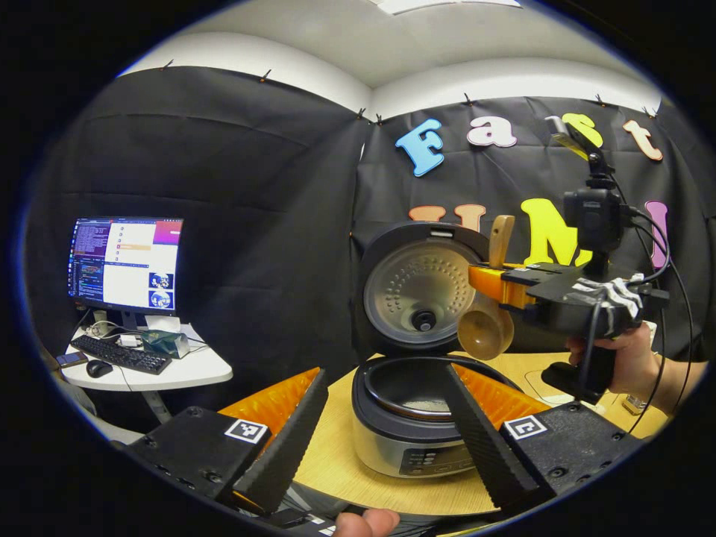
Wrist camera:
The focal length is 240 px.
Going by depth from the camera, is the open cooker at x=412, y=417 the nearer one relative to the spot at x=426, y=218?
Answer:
yes
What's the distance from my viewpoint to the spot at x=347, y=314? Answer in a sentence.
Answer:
In camera coordinates, the spot at x=347, y=314 has a depth of 101.7 centimetres.
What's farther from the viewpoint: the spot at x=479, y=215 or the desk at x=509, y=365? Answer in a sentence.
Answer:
Depth comparison of the spot at x=479, y=215 and the desk at x=509, y=365: the farther is the spot at x=479, y=215.
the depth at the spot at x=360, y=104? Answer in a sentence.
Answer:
In this image, the depth of the spot at x=360, y=104 is roughly 142.2 centimetres.
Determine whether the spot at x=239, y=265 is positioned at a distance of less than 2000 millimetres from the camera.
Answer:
yes
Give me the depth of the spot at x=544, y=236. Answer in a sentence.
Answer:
The z-distance from the camera to the spot at x=544, y=236 is 61.8 centimetres.
